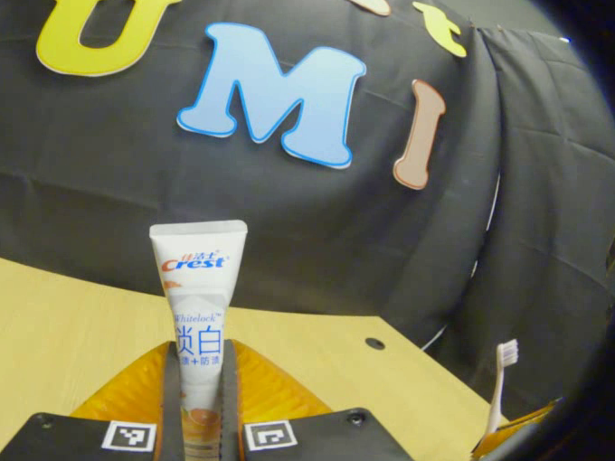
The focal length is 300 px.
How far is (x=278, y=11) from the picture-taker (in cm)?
42.5

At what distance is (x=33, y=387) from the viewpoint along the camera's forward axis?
16.4 centimetres

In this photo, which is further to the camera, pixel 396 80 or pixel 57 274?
pixel 396 80

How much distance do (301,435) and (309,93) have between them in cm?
56.5

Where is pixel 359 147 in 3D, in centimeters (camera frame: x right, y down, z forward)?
(12.1, -19.2, 59.3)

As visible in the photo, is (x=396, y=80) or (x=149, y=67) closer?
(x=149, y=67)

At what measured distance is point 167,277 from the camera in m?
0.10

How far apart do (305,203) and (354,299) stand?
29.7 centimetres

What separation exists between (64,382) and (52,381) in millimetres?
16

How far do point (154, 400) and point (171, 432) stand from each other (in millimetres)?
20

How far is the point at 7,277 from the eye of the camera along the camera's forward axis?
11.95 inches

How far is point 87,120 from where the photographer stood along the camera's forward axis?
0.35 meters

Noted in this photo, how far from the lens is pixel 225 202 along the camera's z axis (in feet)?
1.68

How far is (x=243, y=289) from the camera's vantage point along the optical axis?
593 millimetres

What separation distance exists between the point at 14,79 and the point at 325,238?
74.9cm

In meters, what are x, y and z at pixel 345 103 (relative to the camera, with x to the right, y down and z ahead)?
(0.094, -0.279, 0.531)

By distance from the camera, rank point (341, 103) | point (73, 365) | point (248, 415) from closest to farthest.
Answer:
point (248, 415) < point (73, 365) < point (341, 103)

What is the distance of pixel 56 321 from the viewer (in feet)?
0.95

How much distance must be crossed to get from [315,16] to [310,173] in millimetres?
391

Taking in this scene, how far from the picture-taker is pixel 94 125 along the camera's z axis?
36.3 centimetres

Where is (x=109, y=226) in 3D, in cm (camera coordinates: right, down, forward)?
(-35.1, -0.8, 43.2)

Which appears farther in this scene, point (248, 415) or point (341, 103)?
point (341, 103)

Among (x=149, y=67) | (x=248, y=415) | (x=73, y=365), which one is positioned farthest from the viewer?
(x=149, y=67)
